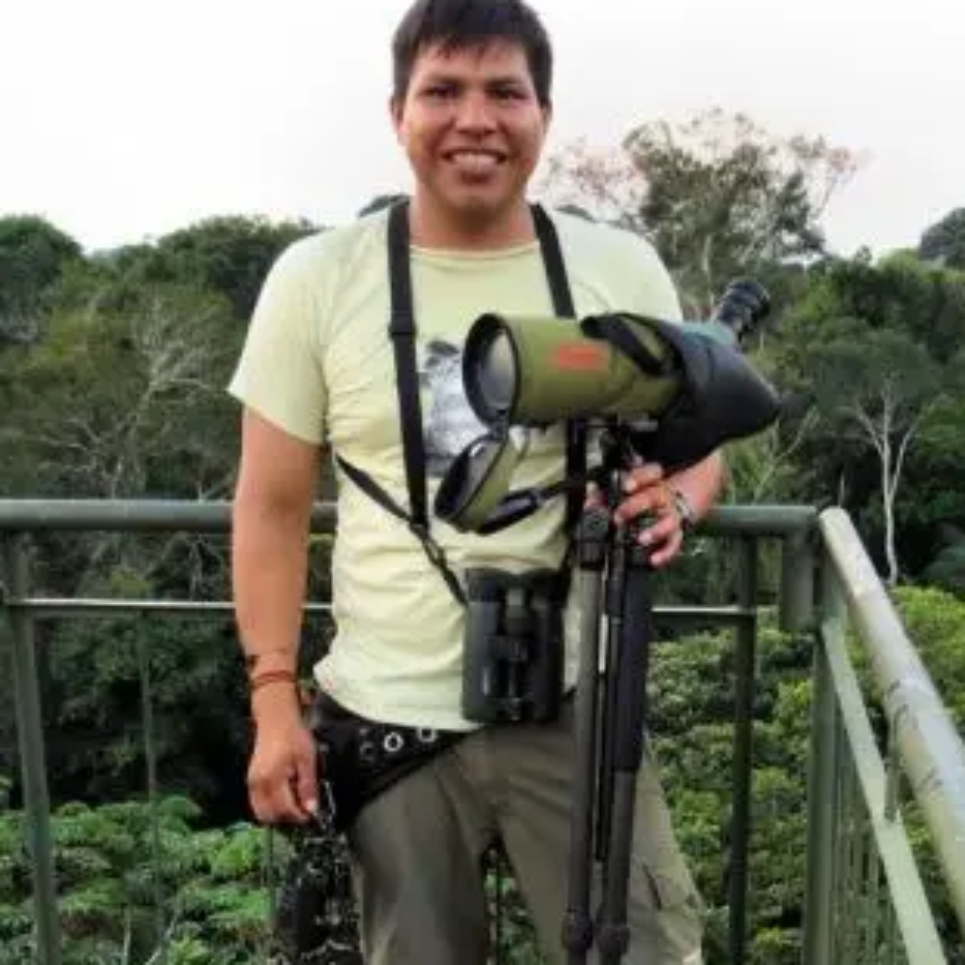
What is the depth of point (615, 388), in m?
1.492
